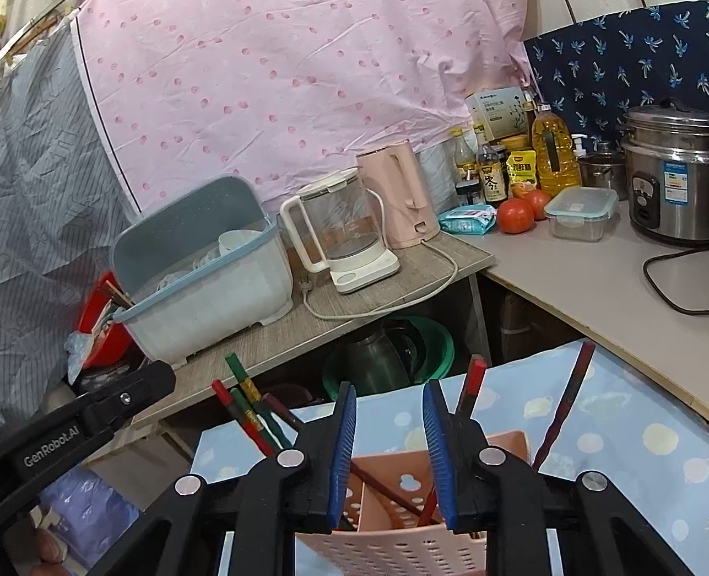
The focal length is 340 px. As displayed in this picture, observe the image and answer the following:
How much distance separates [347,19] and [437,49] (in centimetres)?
28.9

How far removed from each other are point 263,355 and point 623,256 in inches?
27.73

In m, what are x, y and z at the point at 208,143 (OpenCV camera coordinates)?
(-0.381, -0.374, 0.768)

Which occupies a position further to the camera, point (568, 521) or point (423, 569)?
point (423, 569)

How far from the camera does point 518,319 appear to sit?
787mm

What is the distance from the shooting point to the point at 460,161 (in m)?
0.970

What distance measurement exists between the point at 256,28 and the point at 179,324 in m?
0.754

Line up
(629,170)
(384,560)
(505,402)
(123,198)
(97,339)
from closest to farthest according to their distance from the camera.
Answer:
(384,560), (505,402), (629,170), (97,339), (123,198)

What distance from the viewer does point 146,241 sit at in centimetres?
72.9

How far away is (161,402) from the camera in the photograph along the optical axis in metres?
0.589

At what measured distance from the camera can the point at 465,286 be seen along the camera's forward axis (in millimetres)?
719

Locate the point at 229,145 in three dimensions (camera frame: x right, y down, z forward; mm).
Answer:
(-327, -366, 786)

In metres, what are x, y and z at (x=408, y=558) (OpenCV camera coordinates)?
(0.035, 0.197, 0.190)

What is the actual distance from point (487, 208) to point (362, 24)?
2.079 feet

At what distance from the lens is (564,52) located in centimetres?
71.1

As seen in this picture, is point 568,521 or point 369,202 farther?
point 369,202

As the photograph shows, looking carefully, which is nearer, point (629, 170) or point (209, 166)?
point (629, 170)

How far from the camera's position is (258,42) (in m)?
0.695

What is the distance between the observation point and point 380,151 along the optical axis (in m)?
0.712

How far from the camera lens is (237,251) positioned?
0.609 meters

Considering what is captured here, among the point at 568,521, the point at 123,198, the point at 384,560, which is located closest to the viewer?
the point at 568,521

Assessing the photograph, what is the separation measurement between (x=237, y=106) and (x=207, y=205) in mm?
269

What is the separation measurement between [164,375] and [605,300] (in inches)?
21.97
